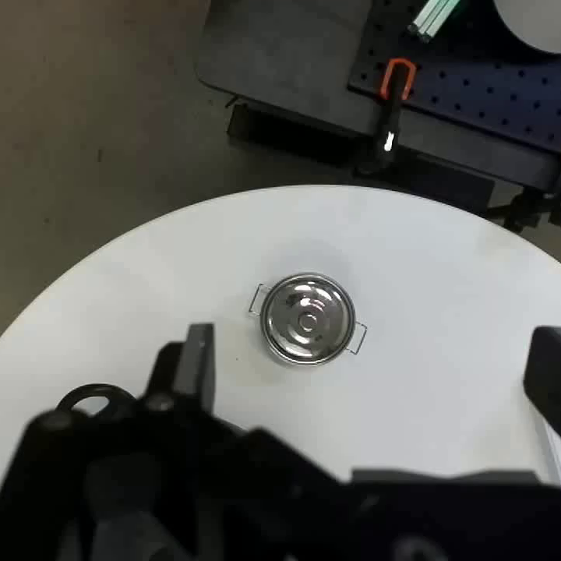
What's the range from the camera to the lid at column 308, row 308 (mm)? 601 mm
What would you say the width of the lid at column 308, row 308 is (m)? 0.098 m
